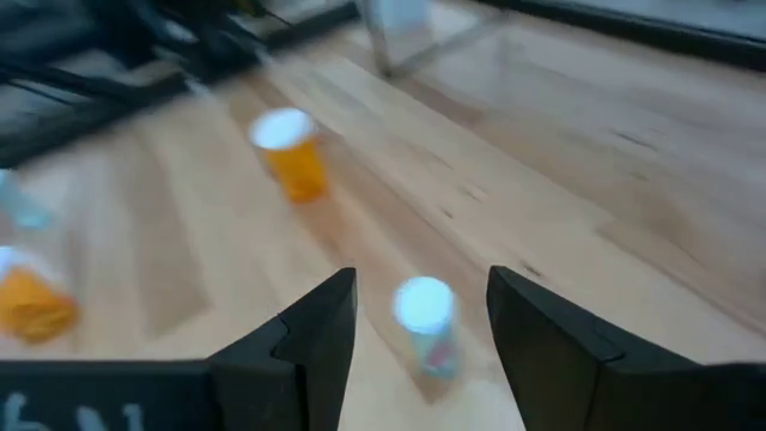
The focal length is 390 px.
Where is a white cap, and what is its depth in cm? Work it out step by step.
Pixel: (424, 301)
Endpoints: (394, 305), (454, 305)
Size in pixels = 454 − 394 = 60 px
Physical size ≈ 2.7 cm
Distance from the camera = focal length × physical size / size in pixels = 390 × 2.7 / 60 = 17.6 cm
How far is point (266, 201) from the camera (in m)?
0.350
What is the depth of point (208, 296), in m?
0.288
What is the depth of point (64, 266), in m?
0.344
